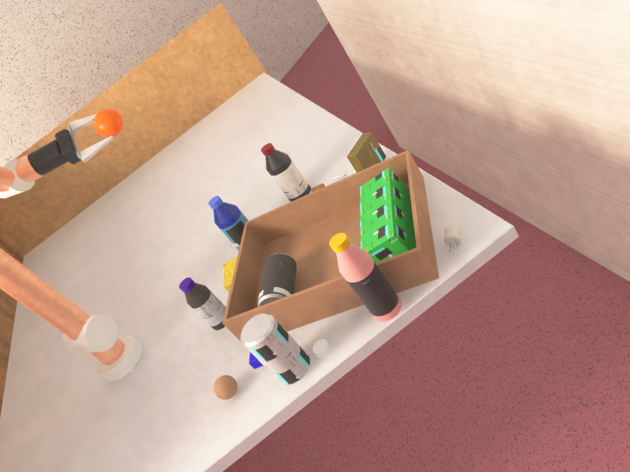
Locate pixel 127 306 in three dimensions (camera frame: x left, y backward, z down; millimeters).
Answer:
(480, -1498, 180)

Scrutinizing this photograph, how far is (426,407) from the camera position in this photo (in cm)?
159.9

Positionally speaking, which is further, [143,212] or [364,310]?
[143,212]

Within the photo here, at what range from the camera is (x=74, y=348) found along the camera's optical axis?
1241 mm

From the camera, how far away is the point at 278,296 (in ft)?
3.58

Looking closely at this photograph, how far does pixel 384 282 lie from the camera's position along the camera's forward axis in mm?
952

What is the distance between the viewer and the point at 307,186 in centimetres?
141.1

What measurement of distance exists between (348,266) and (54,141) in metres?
0.84

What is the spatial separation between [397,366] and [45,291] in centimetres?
101.8

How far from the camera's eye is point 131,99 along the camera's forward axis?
6.918 ft

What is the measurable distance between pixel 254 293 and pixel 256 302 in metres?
0.02

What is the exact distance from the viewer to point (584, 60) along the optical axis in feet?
3.56

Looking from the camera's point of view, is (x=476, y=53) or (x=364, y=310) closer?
(x=364, y=310)

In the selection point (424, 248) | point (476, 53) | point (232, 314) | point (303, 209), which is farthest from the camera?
point (476, 53)

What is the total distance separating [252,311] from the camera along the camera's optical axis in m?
1.07

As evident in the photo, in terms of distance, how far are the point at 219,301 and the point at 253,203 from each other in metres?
0.39

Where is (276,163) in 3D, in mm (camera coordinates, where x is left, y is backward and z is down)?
(88, -1352, -168)
